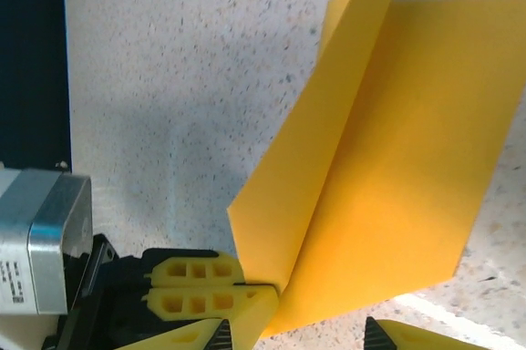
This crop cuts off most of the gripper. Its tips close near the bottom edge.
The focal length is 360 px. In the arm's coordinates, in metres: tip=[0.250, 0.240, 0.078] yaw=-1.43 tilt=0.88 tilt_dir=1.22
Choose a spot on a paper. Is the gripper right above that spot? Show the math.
Paper: pixel (377, 205)
Going straight down, the gripper lands at: (429, 280)
Gap right in the picture ≈ -0.023 m
Gap up in the picture ≈ 0.029 m
Picture right, in the arm's axes = (cos(yaw), sin(yaw)) = (cos(-1.43), sin(-1.43)) = (0.140, -0.990)
Picture up, in the arm's axes = (-sin(yaw), cos(yaw)) = (0.990, 0.140)
Move = gap right × picture right + gap up × picture up = -0.023 × (0.140, -0.990) + 0.029 × (0.990, 0.140) = (0.025, 0.027) m
Target = tip + move = (0.250, 0.240) + (0.025, 0.027) = (0.275, 0.267) m
Distance to move = √(0.025² + 0.027²) = 0.037 m
Lined up (within 0.02 m)? 0.037 ≥ 0.02, so no
